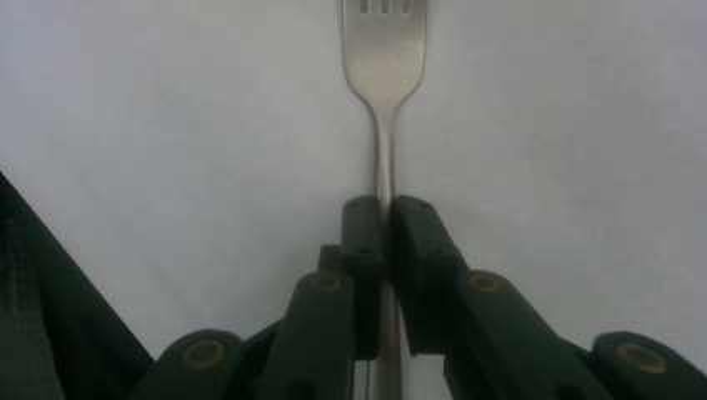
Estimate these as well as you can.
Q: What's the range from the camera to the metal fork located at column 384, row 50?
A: About 88 mm.
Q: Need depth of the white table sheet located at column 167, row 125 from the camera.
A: About 110 mm.
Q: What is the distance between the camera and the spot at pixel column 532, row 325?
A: About 56 mm.
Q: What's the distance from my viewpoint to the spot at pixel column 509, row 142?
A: About 108 mm.
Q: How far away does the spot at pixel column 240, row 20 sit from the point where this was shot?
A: About 107 mm.
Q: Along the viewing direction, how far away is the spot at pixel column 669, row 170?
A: About 107 mm.
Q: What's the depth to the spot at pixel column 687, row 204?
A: About 107 mm.
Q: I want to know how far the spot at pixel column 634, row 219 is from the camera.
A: About 108 mm.
